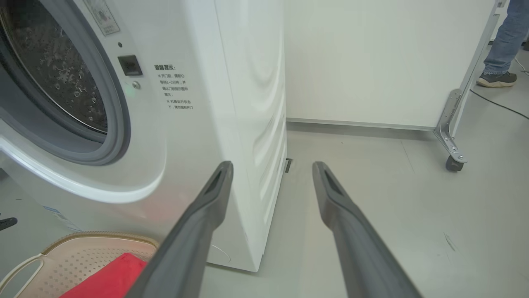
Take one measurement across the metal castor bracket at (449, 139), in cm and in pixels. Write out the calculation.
Physical size ≈ 25.2 cm
Opposite edges: (447, 100), (452, 171)
Size in the image = sqrt((452 - 447)^2 + (171 - 100)^2) = 71 px
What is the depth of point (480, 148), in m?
0.749
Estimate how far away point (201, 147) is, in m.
0.245
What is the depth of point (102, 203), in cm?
39.9
